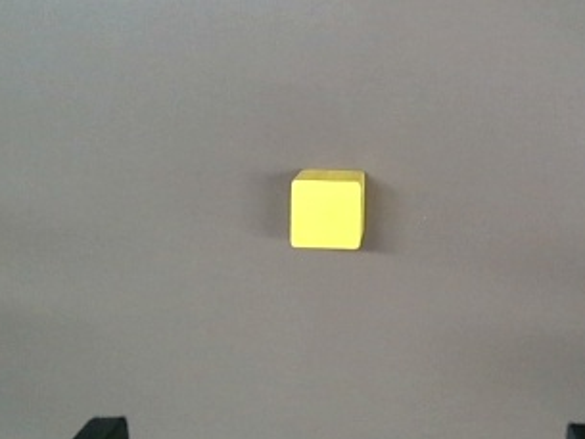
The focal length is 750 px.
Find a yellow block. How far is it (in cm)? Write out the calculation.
Location: (328, 196)
Edge pixels: (326, 249), (329, 172)
Apparent size = sqrt((329 - 326)^2 + (249 - 172)^2) = 77 px
Real size: about 5.5 cm
Distance = focal length * real size / apparent size = 750 * 5.5 / 77 = 53.6 cm
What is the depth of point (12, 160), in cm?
57.6
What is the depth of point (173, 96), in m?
0.565
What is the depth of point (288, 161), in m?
0.572
